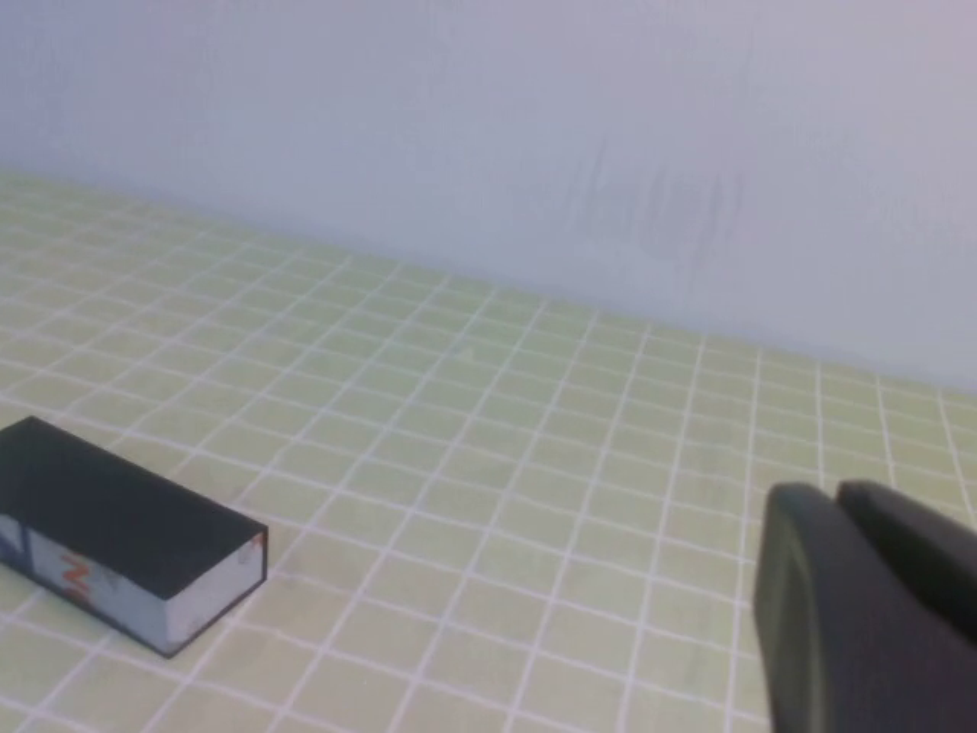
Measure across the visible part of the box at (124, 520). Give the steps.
Physical span ≈ 7.5 cm
Edges: (84, 608), (148, 471)
Span in pixels = √((148 − 84)² + (608 − 471)²) = 151 px
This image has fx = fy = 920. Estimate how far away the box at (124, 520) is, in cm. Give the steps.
Depth = focal length × physical span / span in pixels = 920 × 7.5 / 151 = 45.7 cm
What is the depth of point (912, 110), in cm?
67.4
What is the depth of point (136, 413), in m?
0.598
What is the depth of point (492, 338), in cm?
75.8
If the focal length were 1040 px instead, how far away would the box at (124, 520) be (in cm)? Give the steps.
Depth = focal length × physical span / span in pixels = 1040 × 7.5 / 151 = 51.7 cm
